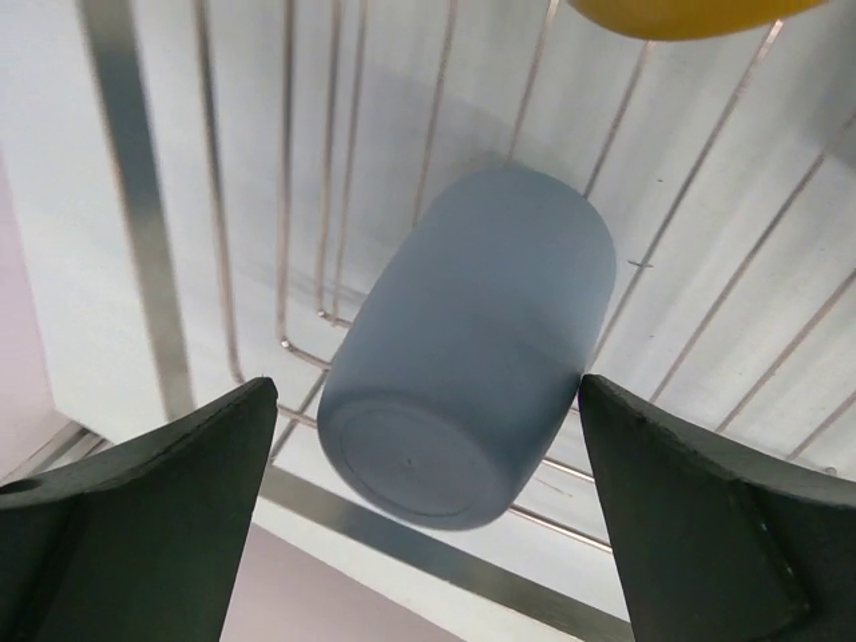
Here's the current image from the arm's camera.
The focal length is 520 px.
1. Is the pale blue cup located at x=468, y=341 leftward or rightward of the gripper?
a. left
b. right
b. right
